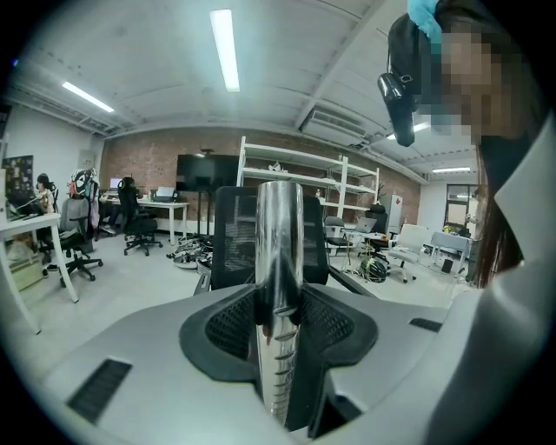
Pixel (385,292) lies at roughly 134.7 centimetres from the camera.
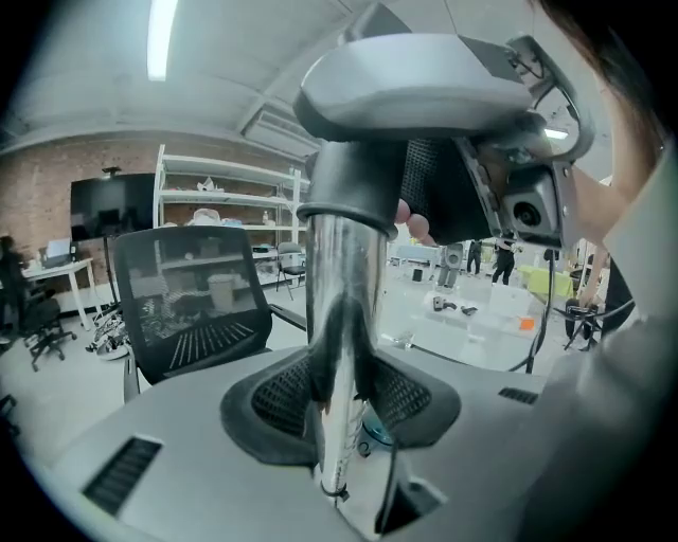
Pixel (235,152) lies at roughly 229.3 centimetres from the camera.
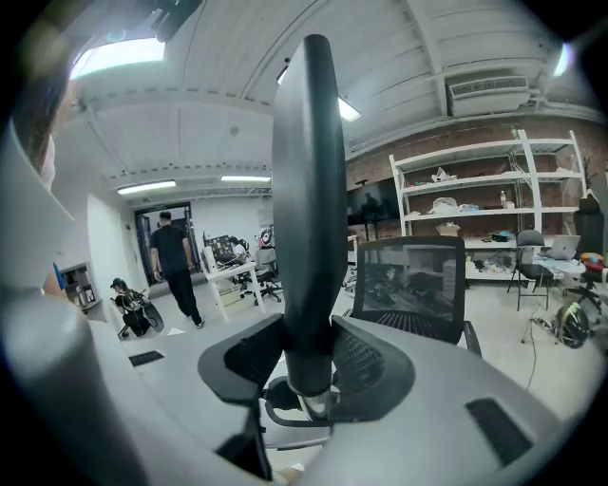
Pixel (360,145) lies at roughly 281.6 centimetres from the camera.
